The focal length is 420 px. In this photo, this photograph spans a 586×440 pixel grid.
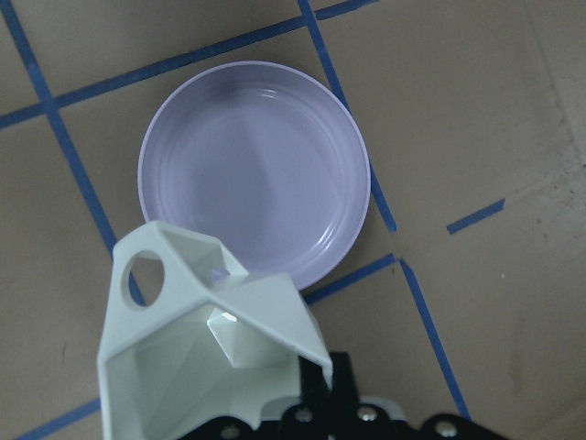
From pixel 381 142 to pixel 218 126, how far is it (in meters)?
0.156

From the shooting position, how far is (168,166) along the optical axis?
354 millimetres

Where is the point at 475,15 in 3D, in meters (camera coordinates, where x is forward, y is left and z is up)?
(0.434, -0.184, 0.210)

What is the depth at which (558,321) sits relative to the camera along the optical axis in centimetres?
46.3

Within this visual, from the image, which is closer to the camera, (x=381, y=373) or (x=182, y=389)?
(x=182, y=389)

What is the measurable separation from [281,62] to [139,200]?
176mm

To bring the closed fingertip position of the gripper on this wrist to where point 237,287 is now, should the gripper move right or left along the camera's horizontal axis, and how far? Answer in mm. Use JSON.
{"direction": "left", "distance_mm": 36}

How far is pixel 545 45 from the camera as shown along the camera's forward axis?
0.455 m

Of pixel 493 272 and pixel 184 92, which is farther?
pixel 493 272

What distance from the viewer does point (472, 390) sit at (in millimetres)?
437

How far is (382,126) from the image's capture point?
0.410m

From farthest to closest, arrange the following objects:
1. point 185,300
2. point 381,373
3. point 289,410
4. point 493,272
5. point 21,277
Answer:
point 493,272, point 381,373, point 21,277, point 185,300, point 289,410

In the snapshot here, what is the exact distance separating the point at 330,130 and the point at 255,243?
12.3 cm

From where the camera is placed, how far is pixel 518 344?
45.0cm

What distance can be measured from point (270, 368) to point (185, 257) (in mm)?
69

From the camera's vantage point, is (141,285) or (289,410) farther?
(141,285)

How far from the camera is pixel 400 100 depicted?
0.415 meters

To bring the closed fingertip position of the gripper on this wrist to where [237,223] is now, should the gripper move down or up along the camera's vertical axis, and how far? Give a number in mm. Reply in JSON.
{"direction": "up", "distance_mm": 55}

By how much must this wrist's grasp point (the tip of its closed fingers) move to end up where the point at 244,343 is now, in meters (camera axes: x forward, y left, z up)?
(0.046, 0.037, -0.002)

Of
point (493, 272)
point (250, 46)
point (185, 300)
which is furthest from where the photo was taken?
point (493, 272)

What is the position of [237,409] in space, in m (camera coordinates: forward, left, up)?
(0.186, 0.026, -0.083)

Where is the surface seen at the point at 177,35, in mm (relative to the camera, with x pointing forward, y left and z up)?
(363, 103, 158)

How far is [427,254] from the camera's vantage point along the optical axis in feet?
1.389

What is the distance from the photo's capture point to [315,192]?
39.1cm

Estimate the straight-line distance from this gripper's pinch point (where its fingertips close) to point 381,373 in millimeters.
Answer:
277

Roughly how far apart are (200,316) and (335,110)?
0.241 meters

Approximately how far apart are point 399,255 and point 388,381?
0.124m
